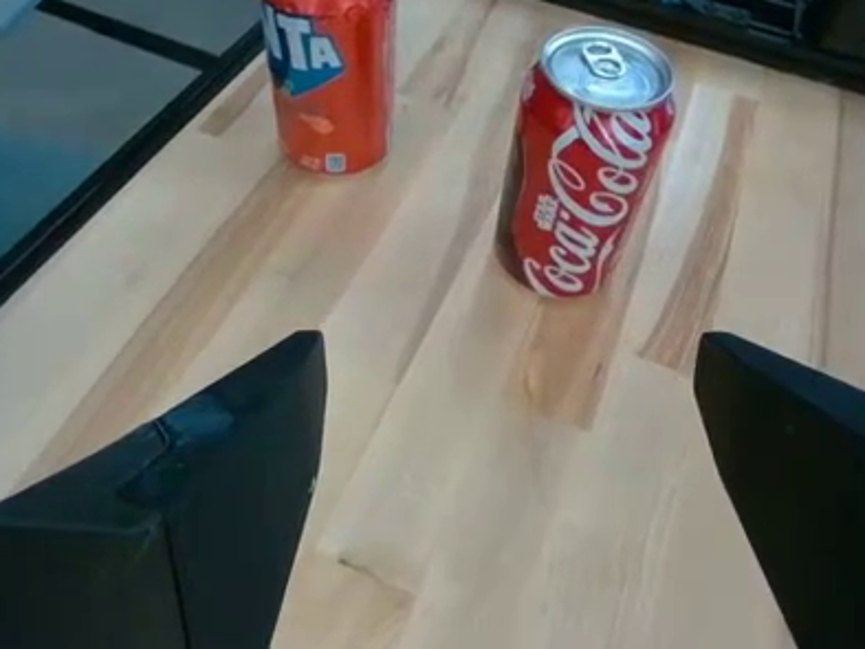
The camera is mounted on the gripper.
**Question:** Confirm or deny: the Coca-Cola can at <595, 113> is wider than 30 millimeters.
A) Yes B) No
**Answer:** A

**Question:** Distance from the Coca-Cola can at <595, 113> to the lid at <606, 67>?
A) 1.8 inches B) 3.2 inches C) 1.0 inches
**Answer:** C

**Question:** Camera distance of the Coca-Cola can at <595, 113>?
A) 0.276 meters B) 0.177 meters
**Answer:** A

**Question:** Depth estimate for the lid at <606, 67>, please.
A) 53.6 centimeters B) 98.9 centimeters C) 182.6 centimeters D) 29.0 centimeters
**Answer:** D

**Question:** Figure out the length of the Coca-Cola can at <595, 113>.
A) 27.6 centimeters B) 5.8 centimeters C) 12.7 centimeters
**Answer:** C

